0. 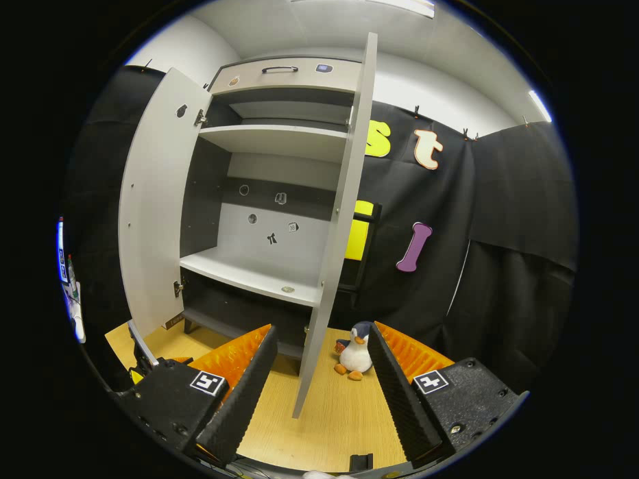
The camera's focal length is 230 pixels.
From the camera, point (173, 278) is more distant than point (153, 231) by 11.8 centimetres.
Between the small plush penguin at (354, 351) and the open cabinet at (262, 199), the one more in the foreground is the small plush penguin.
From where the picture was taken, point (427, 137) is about 94.9 centimetres away.
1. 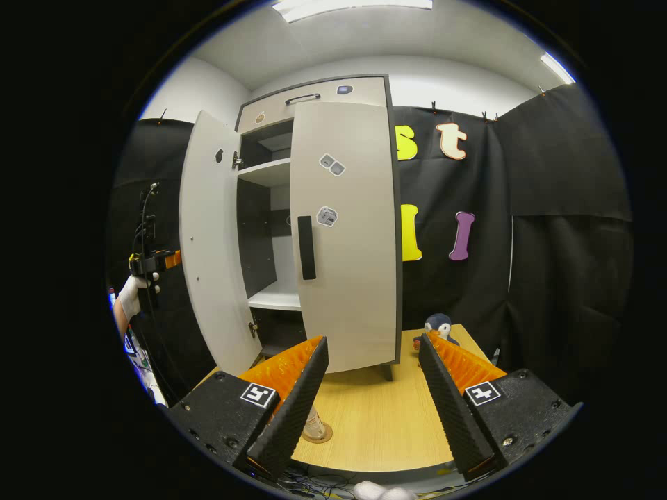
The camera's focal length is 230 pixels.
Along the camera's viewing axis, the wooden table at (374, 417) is 44.6 centimetres out.
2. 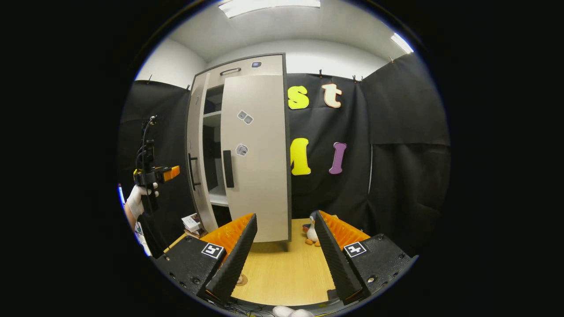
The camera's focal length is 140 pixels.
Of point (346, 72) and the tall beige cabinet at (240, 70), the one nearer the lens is the tall beige cabinet at (240, 70).
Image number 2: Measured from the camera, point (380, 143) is 101.4 centimetres away.
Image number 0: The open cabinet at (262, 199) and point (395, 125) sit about 80.3 centimetres from each other.
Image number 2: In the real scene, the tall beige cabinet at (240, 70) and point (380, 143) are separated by 121.4 centimetres, point to point.
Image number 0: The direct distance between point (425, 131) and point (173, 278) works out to 137.7 centimetres.
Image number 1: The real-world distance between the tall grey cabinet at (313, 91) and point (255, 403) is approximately 75.1 centimetres.
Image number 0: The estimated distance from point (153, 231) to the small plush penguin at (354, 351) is 75.4 centimetres.
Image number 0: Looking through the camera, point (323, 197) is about 77.4 centimetres away.
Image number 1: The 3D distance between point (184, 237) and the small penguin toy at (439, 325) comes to 81.6 centimetres.
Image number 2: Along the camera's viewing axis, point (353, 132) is 111.1 centimetres out.
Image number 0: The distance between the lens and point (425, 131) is 94.2 centimetres.
